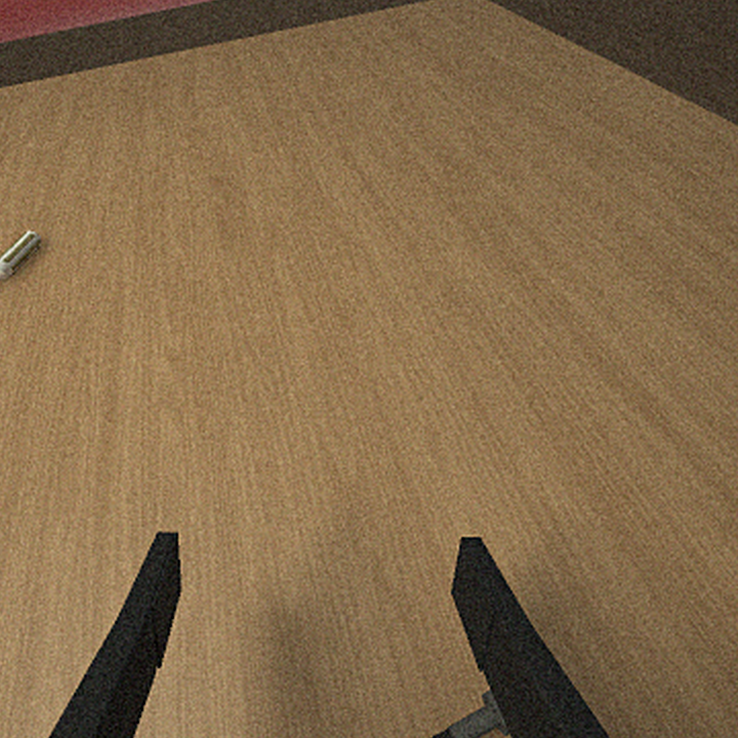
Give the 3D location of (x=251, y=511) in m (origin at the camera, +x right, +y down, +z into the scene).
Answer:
(-0.050, 0.060, 0.208)

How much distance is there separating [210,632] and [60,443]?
12.2 cm

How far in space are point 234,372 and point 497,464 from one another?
13.4 centimetres

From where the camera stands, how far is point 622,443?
228mm

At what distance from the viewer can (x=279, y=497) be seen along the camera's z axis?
0.697 feet

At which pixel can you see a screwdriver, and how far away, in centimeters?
[5,265], 31.3 centimeters

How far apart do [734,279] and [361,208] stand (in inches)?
8.52

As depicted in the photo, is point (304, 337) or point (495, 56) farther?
point (495, 56)

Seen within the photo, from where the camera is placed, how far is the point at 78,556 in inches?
7.67

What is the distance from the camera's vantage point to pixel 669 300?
28.5 centimetres

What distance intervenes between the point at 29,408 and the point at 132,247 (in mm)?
143

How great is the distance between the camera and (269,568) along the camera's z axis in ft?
0.63

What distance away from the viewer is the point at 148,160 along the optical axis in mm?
426

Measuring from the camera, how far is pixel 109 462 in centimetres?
22.4

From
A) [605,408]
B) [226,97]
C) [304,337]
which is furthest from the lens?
[226,97]

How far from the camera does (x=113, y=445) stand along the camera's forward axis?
230 millimetres

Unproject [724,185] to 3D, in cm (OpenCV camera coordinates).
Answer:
(22.2, -11.7, 35.4)

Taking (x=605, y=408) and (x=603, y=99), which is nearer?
(x=605, y=408)
